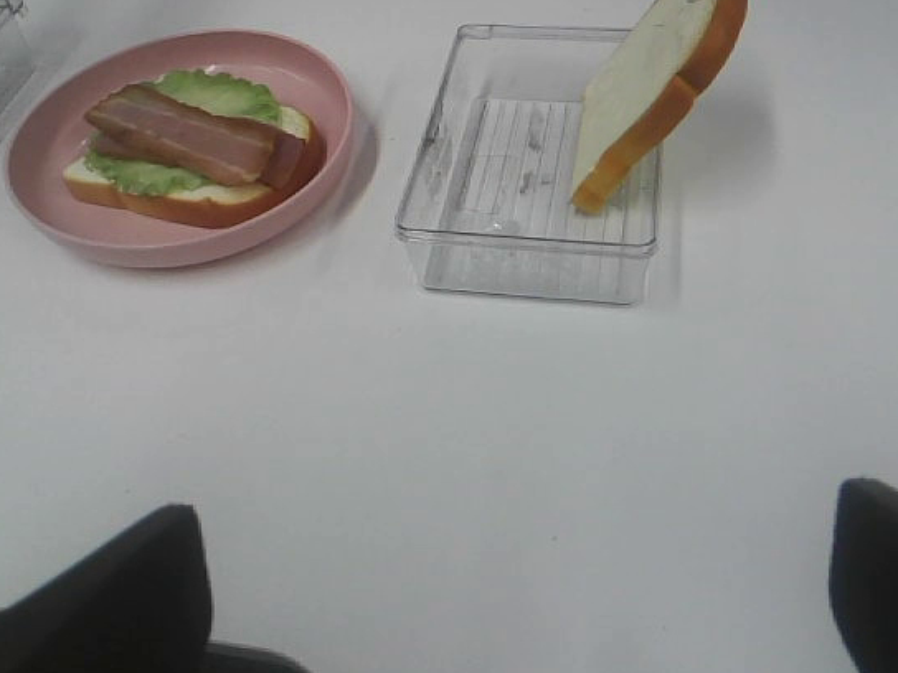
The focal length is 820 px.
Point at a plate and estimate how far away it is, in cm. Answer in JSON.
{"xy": [306, 83], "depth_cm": 54.7}
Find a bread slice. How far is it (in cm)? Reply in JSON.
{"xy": [669, 58], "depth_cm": 41.9}
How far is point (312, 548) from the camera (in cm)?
36.1
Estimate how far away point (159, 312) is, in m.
0.450
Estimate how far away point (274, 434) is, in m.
0.398
